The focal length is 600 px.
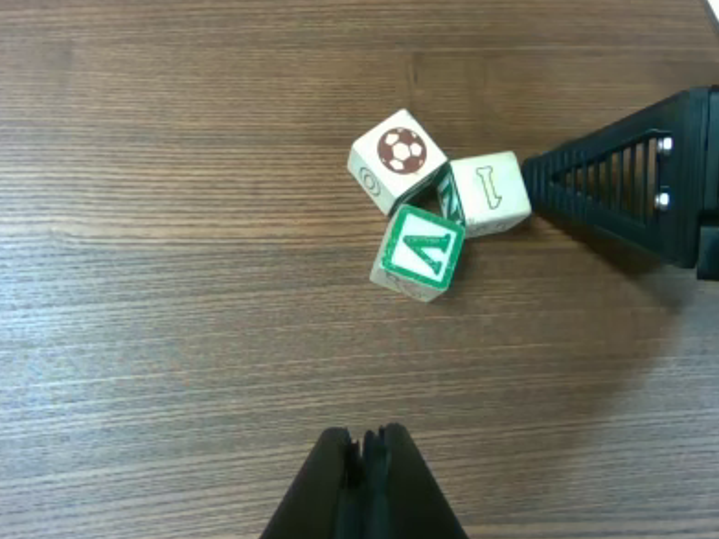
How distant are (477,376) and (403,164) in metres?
0.099

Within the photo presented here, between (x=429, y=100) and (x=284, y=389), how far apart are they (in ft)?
0.506

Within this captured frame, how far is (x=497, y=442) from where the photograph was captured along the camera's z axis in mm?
261

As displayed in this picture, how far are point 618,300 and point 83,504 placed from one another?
0.248 m

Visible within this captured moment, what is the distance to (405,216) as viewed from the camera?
0.804 ft

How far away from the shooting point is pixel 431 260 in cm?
24.4

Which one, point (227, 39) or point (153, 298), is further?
point (227, 39)

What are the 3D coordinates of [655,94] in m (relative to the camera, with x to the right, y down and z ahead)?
(0.156, -0.092, 0.308)

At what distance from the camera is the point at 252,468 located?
24.9cm

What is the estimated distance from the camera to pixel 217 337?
25.8 centimetres

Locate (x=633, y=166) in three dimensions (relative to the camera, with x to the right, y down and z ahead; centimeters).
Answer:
(11.0, -4.2, 23.7)

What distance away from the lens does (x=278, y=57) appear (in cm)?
28.8

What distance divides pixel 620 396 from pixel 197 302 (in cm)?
19.4

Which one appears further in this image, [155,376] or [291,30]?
[291,30]

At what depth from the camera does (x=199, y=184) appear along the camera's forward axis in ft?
0.888

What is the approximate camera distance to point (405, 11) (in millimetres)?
301

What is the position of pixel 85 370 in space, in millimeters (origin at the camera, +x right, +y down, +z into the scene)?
(-114, 42, 249)

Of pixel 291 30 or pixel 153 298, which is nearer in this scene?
pixel 153 298

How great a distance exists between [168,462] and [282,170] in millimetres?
135

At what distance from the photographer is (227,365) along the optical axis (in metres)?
0.256

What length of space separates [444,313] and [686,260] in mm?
101
